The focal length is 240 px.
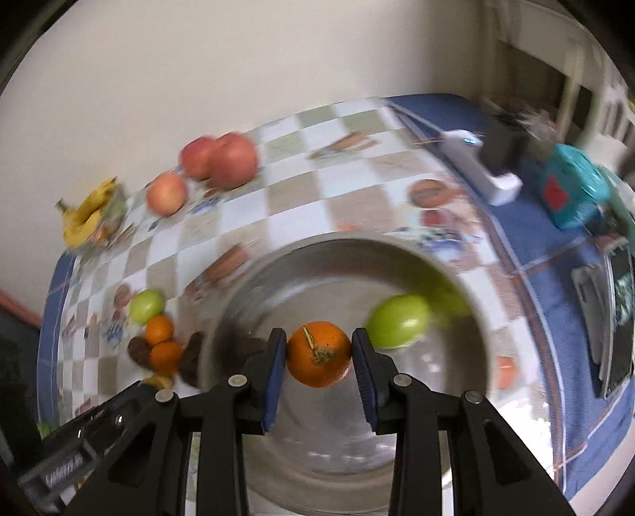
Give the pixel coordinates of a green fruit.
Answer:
(399,320)

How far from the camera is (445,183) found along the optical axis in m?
0.233

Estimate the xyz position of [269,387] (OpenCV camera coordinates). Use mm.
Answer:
(-17, 42, 81)

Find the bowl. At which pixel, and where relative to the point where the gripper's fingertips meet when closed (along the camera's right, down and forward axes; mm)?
(318, 253), offset (0, -54, 86)

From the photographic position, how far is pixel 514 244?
0.620ft

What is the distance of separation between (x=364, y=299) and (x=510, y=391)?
0.162 m

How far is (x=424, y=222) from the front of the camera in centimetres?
22.4

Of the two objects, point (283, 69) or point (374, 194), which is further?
point (283, 69)

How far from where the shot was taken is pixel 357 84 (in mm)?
347

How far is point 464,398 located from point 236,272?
0.770 ft

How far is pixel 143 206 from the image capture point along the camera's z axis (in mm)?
390

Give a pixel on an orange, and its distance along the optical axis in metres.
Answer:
(318, 353), 0.113 metres

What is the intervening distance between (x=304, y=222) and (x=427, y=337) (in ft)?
0.542

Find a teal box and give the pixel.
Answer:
(571,196)

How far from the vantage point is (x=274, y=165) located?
33.0cm

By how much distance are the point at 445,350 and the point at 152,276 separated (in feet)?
1.171

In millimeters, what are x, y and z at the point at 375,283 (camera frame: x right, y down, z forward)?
(52, 9, 213)

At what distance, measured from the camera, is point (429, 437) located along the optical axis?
5.2 cm

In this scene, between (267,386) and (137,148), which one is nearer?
(267,386)

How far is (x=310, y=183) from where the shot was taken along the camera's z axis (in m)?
0.278
